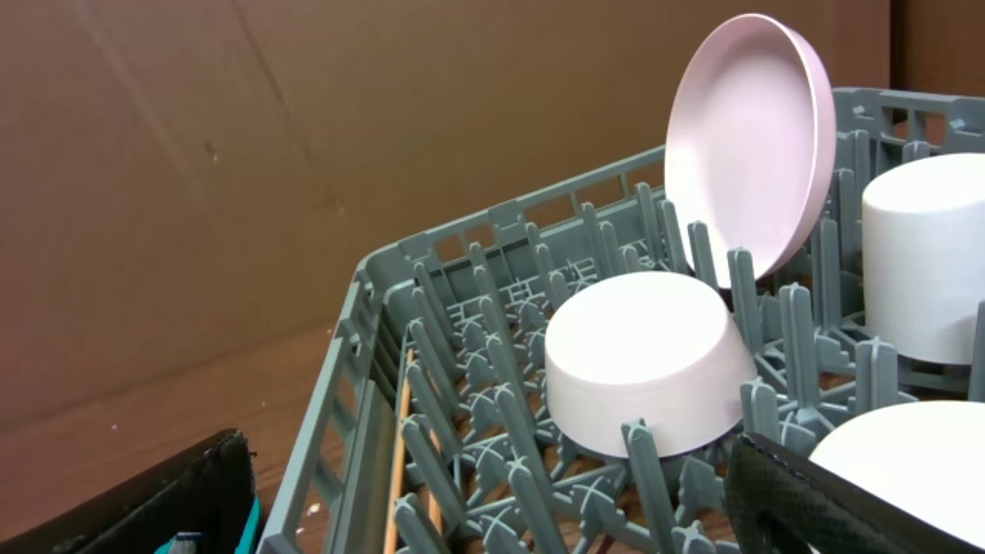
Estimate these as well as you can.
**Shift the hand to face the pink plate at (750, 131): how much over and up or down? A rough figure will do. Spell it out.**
Right: nineteen centimetres and up: two centimetres

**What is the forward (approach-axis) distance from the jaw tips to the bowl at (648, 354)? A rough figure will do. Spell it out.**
Fourteen centimetres

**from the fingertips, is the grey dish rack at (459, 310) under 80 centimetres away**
Yes

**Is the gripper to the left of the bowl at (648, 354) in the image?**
Yes

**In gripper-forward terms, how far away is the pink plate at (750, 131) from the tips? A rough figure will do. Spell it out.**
Thirty centimetres

